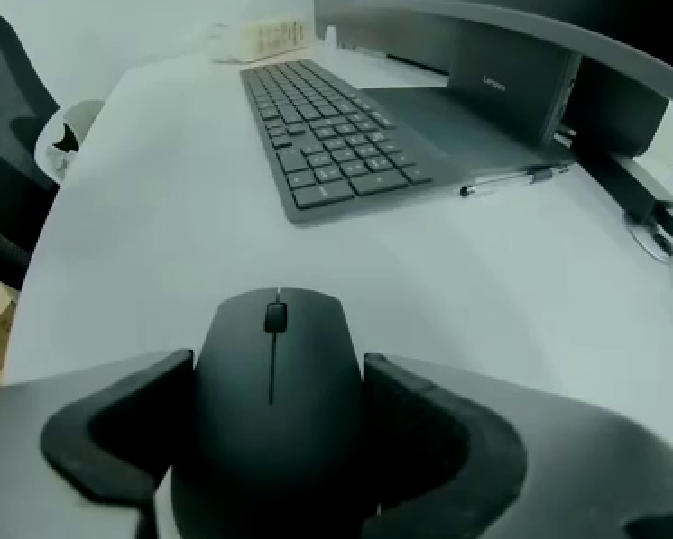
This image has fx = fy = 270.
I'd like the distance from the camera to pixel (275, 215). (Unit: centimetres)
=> 17.3 centimetres
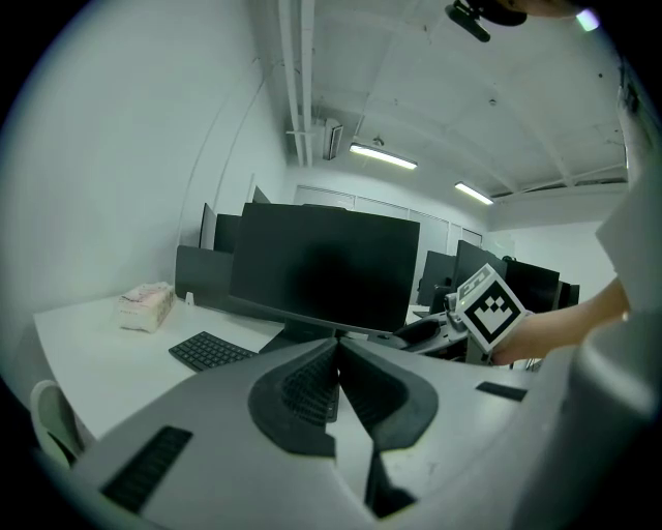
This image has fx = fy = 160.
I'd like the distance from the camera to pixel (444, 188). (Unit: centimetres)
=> 315.5 centimetres
